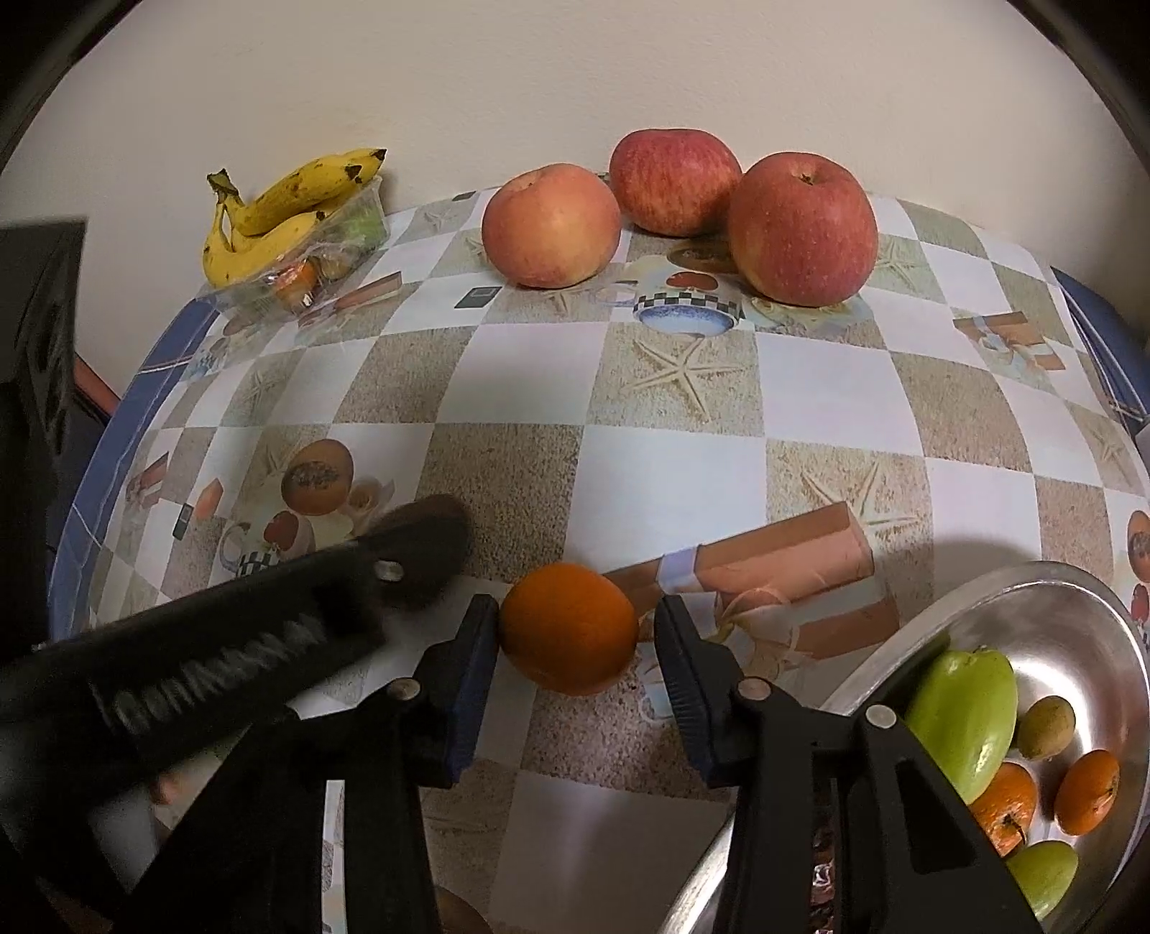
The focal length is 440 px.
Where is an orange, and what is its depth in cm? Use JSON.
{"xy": [568, 627], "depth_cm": 10.2}
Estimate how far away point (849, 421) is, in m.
0.144
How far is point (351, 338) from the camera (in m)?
0.238
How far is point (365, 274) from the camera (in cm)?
28.8
